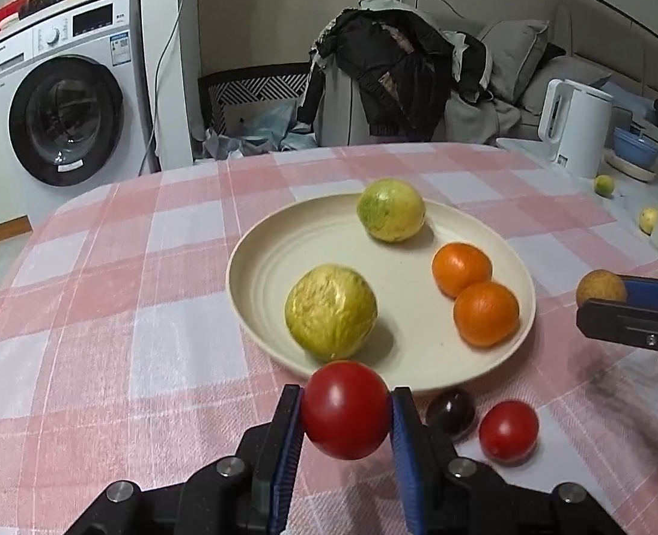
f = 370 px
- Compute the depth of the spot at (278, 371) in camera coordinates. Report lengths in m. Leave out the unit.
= 0.198
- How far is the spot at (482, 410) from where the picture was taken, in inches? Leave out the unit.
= 6.9
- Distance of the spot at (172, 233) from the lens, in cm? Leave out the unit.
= 31.5
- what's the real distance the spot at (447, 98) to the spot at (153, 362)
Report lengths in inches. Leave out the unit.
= 53.8
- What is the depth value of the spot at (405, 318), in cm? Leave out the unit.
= 23.4
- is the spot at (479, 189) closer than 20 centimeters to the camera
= No
